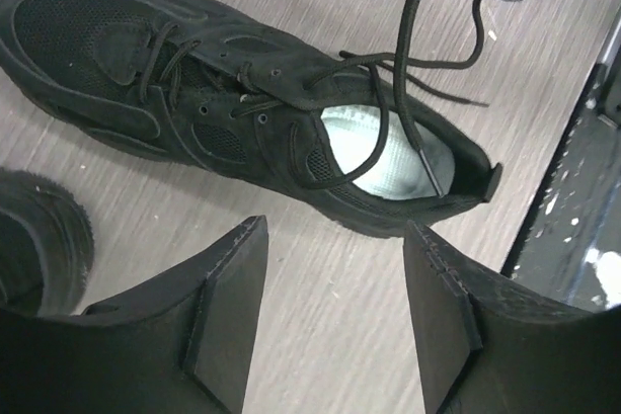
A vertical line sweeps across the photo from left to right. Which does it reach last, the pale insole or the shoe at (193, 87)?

the pale insole

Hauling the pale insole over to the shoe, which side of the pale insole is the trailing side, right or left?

right

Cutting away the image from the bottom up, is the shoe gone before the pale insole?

no

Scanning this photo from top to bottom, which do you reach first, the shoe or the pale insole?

the shoe

